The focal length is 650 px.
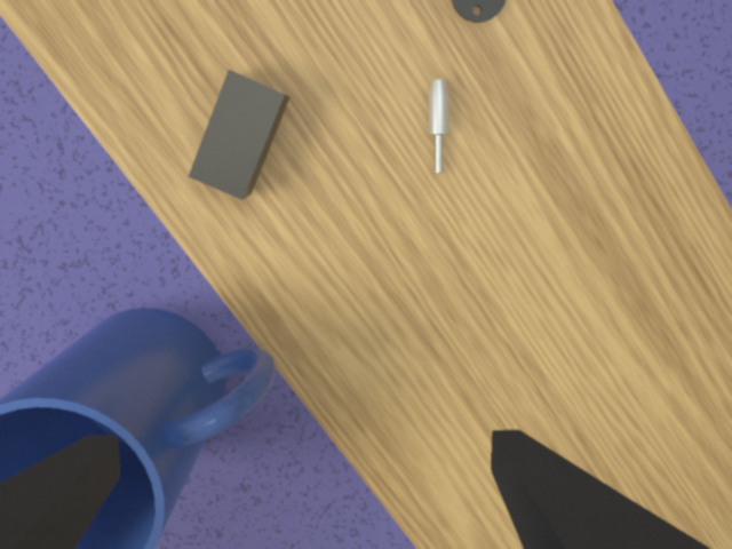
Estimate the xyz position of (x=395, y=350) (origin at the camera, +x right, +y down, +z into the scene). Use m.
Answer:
(0.014, 0.037, 0.321)

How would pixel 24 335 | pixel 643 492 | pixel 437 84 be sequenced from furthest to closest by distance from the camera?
pixel 643 492 > pixel 24 335 > pixel 437 84

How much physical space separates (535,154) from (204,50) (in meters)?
0.157

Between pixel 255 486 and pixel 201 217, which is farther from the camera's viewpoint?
pixel 255 486

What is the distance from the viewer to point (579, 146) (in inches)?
11.85

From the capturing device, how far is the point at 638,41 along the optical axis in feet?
0.958

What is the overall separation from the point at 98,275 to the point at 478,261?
0.595ft

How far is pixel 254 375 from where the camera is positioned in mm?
247

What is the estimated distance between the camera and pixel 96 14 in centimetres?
28.5

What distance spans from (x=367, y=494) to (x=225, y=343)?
0.108 meters

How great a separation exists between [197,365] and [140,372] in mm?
42

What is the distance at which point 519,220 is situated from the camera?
308 mm

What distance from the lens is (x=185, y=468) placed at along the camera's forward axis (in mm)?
246

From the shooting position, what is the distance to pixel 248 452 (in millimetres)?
332

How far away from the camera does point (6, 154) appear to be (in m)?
0.298

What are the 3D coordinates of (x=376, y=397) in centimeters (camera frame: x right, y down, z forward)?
(0.5, 6.2, 32.6)
